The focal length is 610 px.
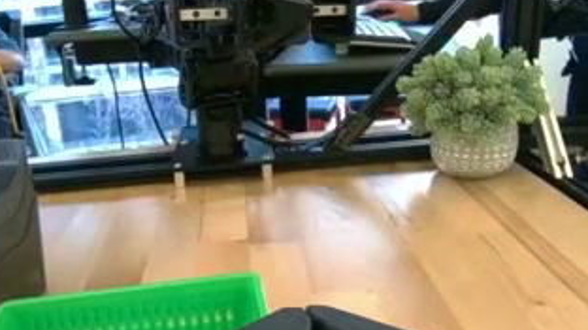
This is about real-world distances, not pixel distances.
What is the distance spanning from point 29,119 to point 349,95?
74.72 inches

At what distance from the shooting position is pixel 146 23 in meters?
0.91

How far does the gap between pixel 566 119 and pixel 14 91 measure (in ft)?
6.88

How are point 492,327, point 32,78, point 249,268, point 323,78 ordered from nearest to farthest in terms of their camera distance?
point 492,327 < point 249,268 < point 323,78 < point 32,78

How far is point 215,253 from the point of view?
0.54 m

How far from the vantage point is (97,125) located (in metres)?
2.57

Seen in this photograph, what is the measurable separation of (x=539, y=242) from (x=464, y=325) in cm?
16.2

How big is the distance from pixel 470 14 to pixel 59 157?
554mm

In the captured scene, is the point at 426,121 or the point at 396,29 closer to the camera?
the point at 426,121

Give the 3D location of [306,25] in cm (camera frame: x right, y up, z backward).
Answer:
(0.9, 11.6, -53.1)

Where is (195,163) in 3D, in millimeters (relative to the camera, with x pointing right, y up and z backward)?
(-121, 1, -740)

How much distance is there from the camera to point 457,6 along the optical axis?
744mm

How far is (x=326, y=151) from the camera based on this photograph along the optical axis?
768mm

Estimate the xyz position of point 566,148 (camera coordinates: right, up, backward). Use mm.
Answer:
(336, 19, -787)

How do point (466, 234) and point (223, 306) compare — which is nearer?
point (223, 306)

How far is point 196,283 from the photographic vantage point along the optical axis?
0.34 m

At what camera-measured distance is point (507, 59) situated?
26.36 inches

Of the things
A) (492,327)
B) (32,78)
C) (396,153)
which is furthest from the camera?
(32,78)

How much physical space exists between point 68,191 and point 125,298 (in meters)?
0.43

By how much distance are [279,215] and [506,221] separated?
0.22 m

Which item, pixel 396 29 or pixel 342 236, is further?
pixel 396 29

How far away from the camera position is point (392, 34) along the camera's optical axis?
3.753 feet

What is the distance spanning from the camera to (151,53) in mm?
924
